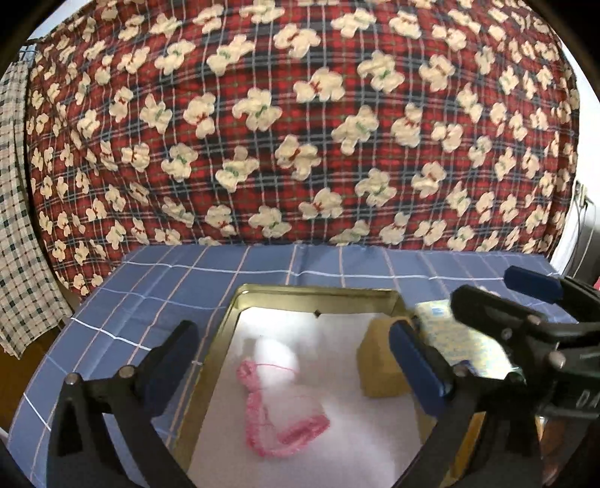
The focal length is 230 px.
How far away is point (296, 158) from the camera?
345mm

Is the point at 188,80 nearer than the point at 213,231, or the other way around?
the point at 188,80

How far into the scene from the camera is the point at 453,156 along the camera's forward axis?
325mm

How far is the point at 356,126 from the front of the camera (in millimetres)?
309

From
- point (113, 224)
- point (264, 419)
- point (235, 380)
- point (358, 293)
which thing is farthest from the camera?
point (113, 224)

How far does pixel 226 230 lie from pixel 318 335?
284 mm

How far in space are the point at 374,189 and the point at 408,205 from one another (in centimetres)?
8.2

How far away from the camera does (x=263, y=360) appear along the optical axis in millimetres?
179

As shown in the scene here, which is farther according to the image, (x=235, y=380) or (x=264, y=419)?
(x=235, y=380)

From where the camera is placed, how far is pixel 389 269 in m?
0.378

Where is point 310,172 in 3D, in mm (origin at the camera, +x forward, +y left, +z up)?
(360, -29, 138)

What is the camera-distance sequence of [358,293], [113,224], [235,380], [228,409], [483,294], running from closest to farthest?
1. [483,294]
2. [228,409]
3. [235,380]
4. [358,293]
5. [113,224]

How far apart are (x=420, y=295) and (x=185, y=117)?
1.580ft

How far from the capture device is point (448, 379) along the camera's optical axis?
0.196ft

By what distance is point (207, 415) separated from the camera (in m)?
0.162

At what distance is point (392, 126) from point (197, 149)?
328 mm

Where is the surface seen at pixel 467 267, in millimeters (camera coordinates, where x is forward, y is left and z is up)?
(379, -366, -22)

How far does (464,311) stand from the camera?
86mm

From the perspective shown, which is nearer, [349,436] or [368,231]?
[349,436]

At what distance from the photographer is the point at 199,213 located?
1.365 ft

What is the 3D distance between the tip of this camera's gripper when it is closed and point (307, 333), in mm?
139

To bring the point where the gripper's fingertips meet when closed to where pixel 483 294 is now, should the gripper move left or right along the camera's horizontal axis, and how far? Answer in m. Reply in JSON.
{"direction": "right", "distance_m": 0.089}

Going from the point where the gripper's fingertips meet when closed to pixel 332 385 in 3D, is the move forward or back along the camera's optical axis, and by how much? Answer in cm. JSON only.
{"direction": "forward", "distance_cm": 6.8}

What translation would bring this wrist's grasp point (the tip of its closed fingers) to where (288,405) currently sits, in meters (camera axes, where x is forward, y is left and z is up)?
(0.012, 0.003, -0.074)

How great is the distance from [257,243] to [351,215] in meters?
0.190

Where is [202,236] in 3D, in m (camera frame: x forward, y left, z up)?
(0.459, 0.194, 0.043)

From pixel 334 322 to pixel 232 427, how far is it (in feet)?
0.555
